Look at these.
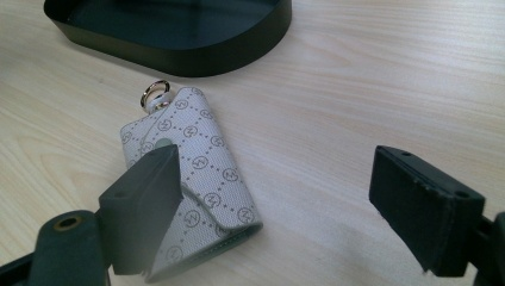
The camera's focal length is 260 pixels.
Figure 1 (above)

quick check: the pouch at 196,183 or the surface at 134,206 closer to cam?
The surface at 134,206
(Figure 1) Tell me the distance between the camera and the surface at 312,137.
6.6 inches
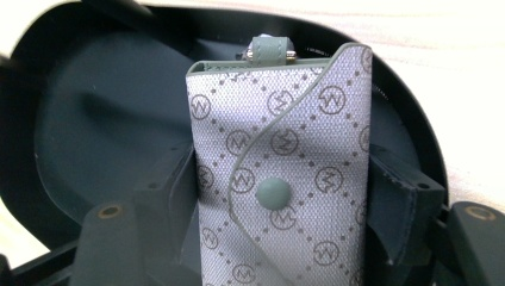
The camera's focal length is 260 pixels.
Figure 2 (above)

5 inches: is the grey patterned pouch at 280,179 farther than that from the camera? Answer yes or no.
No
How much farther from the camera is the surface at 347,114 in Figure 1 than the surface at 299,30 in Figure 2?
2.6 inches
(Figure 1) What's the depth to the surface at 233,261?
5.4 inches
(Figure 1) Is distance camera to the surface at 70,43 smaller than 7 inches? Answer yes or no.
No
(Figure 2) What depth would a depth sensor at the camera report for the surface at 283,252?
3.3 inches
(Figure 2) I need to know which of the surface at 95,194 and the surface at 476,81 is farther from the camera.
The surface at 95,194
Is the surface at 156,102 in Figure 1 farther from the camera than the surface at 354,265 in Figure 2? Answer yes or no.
Yes
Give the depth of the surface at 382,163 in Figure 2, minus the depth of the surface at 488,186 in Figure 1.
-2.1 inches
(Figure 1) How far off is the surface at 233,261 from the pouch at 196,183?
1.8 inches
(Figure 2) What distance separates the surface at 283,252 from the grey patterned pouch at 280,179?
1.0 inches
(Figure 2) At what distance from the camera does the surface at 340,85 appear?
2.9 inches
